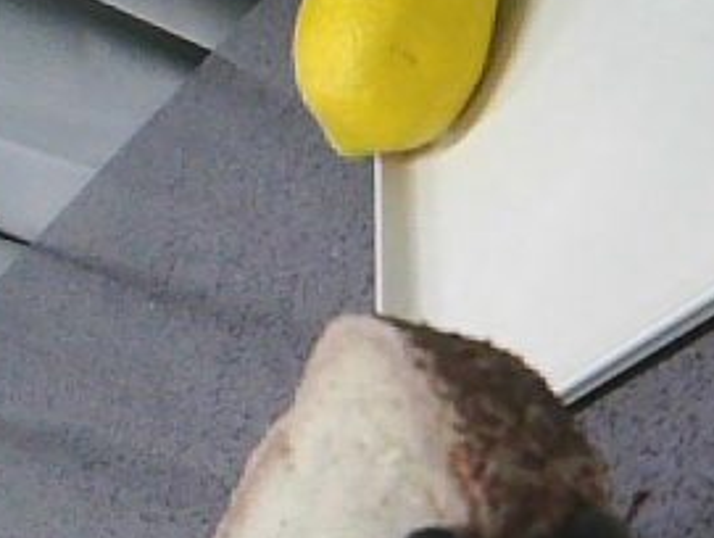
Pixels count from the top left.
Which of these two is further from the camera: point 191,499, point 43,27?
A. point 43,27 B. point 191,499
A
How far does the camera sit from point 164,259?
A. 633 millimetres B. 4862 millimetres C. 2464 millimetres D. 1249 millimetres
A
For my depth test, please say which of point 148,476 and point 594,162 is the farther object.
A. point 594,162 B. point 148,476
B
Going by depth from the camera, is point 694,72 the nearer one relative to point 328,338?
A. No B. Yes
A
